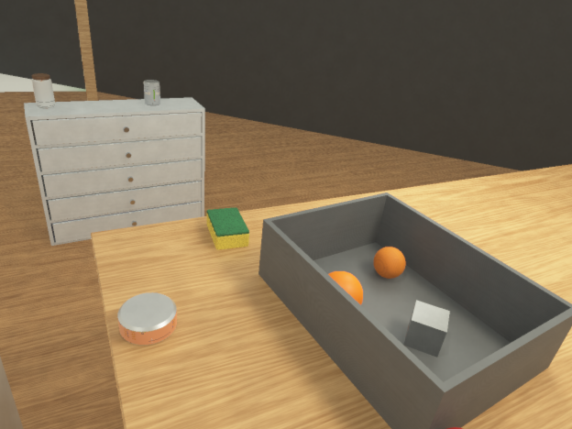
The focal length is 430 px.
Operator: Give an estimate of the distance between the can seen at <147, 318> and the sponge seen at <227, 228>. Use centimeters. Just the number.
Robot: 28.0
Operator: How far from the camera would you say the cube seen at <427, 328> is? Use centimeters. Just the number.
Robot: 64.5
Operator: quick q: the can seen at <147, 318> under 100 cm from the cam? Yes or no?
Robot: Yes.
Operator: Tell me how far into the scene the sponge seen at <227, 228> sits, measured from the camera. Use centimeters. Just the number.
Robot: 86.1
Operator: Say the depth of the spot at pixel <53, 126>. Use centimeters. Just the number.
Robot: 183.0
